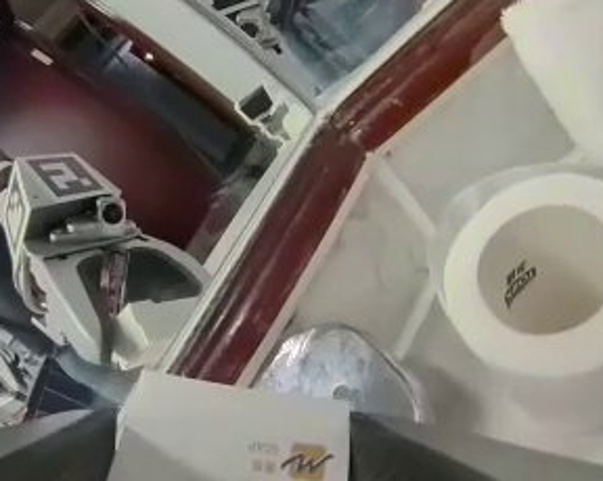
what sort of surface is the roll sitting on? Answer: it's on a pale, whitish surface with a dark red edge.
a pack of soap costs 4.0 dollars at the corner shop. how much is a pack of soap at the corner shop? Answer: 4.0 dollars
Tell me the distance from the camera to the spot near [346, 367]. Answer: Approx. 12.7 centimetres.
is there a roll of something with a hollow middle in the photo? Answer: yes, there's a white roll with a hollow middle on the right.
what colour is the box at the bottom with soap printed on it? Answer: the box is white.
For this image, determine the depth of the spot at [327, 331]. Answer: Approx. 14.4 centimetres.
